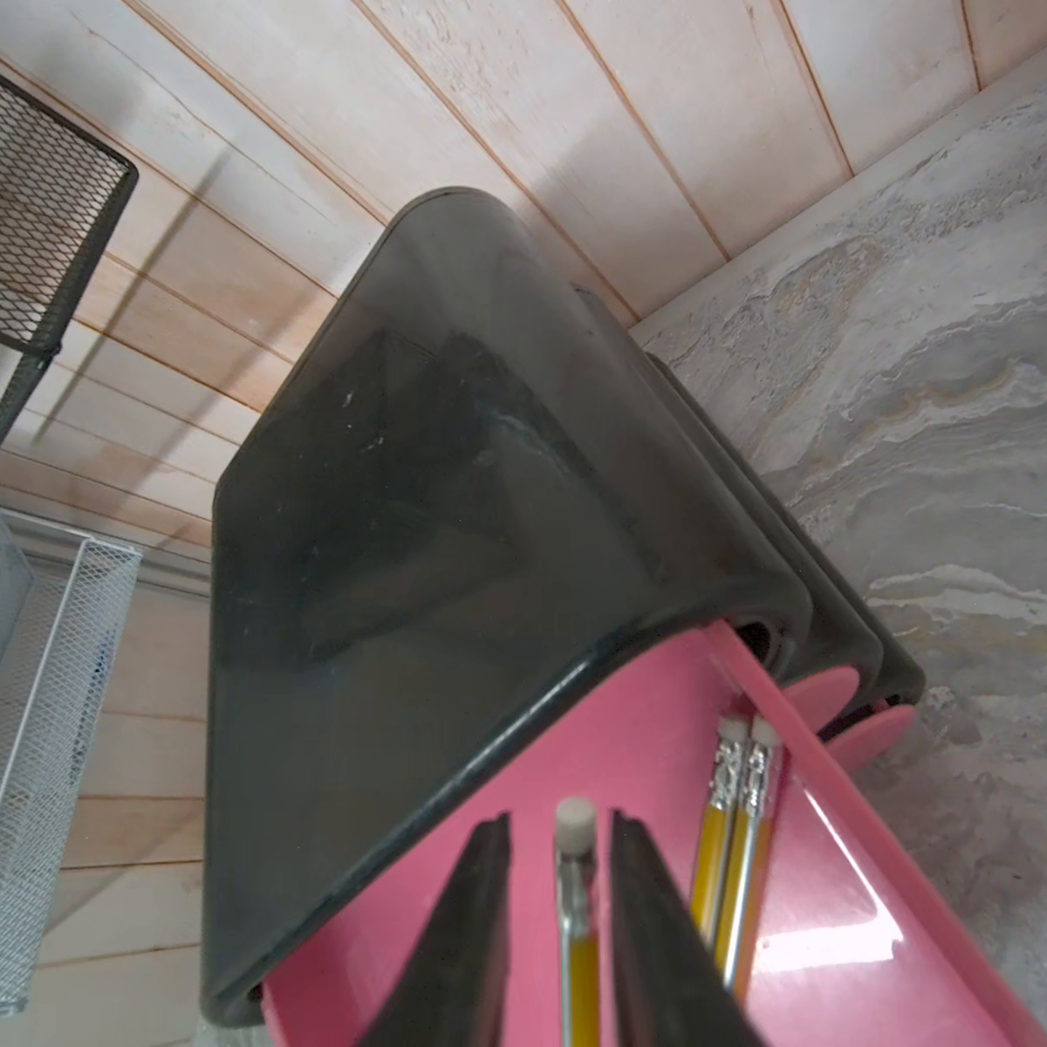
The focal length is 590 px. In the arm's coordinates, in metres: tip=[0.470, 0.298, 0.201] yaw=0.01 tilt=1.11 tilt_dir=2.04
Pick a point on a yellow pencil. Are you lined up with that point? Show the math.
Yellow pencil: at (574, 916)
Going straight down, the gripper lands at: (727, 846)
Error right in the picture ≈ 0.013 m, ignoring height (the point only appears left of the landing spot because of the viewpoint)
Error up in the picture ≈ -0.007 m
Picture right, in the arm's axes = (cos(yaw), sin(yaw)) = (cos(0.01), sin(0.01)) = (1.000, 0.010)
Picture up, in the arm's axes = (-sin(yaw), cos(yaw)) = (-0.010, 1.000)
Move = error right * picture right + error up * picture up = 0.013 * (1.000, 0.010) + (-0.007) * (-0.010, 1.000) = (0.013, -0.007) m
Goal = tip + move = (0.470, 0.298) + (0.013, -0.007) = (0.483, 0.291) m
Distance to move = sqrt(0.013^2 + (-0.007)^2) = 0.015 m
Lined up (within 0.02 m)? 0.015 < 0.02, so yes
